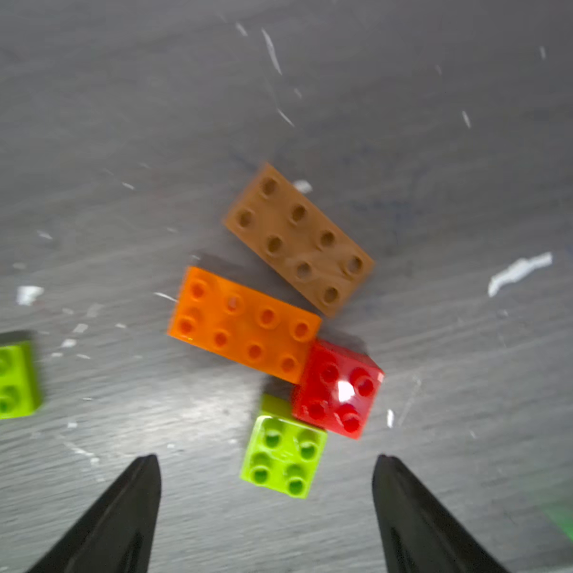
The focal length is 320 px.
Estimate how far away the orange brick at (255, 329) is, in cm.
14.1
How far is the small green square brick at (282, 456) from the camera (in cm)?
14.0
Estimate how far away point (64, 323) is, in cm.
15.1
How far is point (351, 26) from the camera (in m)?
0.137
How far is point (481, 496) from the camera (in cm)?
16.2
